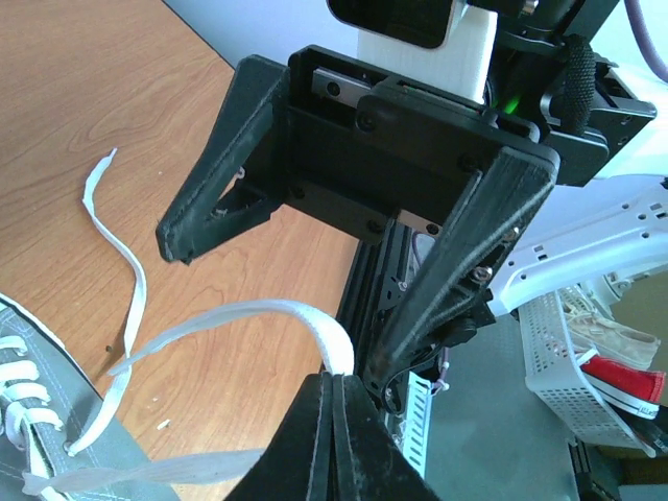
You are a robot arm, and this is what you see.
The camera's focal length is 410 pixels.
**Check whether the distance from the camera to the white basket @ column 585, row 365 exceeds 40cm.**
Yep.

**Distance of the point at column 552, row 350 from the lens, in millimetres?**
721mm.

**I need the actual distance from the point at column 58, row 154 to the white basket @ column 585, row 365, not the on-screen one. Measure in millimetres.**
813mm.

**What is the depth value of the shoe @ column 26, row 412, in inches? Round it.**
8in.

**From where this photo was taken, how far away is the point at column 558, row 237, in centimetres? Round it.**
41cm.

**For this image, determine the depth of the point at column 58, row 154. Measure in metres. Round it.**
0.35m.

